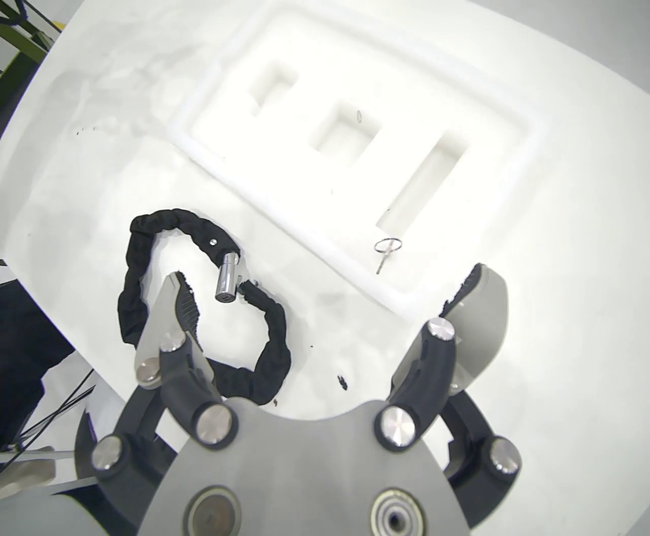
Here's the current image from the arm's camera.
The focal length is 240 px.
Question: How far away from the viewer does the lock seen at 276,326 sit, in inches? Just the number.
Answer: 9.2

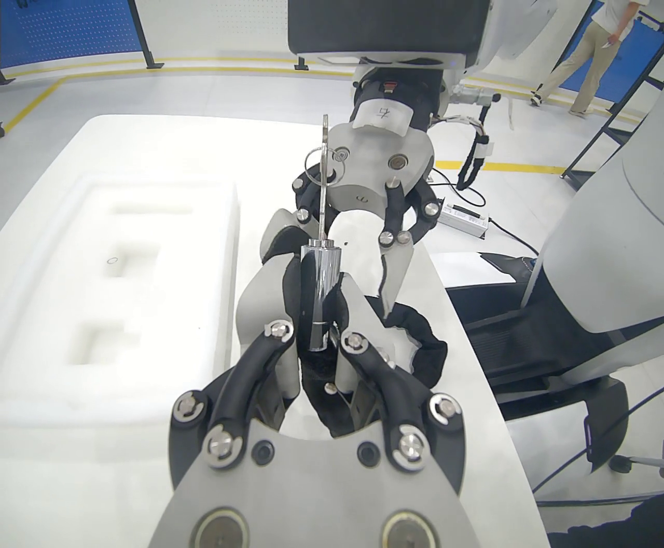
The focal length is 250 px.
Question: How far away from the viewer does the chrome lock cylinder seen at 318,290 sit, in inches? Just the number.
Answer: 4.2

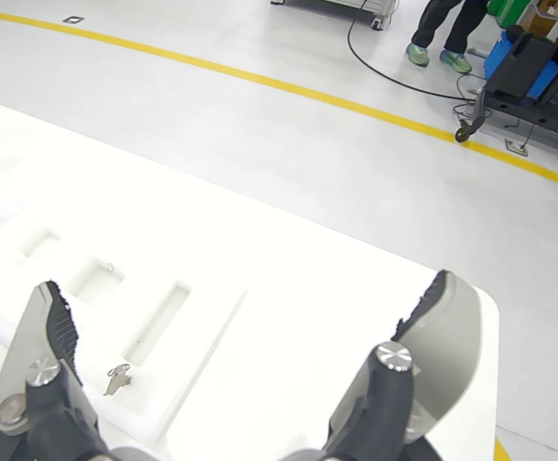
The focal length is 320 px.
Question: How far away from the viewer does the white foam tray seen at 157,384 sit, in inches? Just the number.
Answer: 10.4

